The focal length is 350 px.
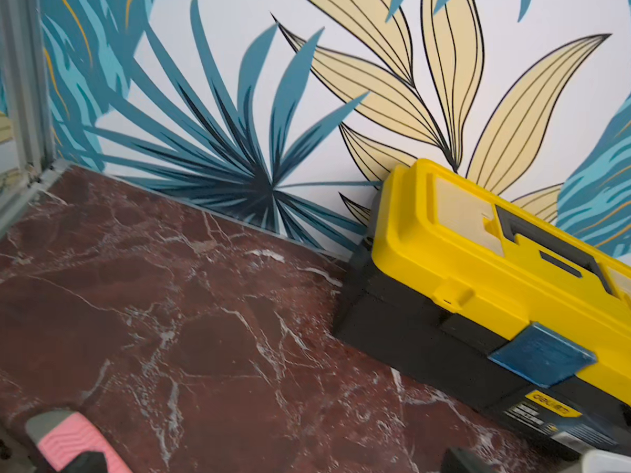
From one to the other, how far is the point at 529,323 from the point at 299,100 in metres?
0.33

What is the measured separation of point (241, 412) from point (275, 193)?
282 millimetres

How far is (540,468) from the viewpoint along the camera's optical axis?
43.5 cm

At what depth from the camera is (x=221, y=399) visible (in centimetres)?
32.1

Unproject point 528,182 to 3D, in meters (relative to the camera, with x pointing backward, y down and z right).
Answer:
(-0.512, -0.065, 0.277)

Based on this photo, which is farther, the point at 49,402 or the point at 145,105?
the point at 145,105

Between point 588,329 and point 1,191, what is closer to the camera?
point 588,329

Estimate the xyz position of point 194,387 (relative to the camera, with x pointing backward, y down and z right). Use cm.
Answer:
(-31.8, 13.6, -11.6)

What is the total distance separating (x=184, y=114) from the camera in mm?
439

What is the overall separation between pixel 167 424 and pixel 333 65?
1.269ft

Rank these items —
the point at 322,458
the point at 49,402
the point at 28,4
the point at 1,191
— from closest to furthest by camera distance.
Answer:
the point at 49,402 < the point at 322,458 < the point at 28,4 < the point at 1,191

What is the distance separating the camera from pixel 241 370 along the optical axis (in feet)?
1.15

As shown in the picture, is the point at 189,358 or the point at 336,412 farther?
the point at 336,412

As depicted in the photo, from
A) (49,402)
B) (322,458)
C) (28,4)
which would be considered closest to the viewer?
(49,402)

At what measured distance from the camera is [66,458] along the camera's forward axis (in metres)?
0.23

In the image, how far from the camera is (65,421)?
0.24 m

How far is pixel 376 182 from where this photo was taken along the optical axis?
0.50m

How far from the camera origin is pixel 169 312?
1.182 ft

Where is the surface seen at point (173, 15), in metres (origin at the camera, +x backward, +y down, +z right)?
(-0.380, -0.221, -0.154)

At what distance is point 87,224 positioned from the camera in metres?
0.39

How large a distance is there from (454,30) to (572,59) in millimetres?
134

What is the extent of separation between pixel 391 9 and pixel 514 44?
0.14 m

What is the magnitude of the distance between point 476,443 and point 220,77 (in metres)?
0.50
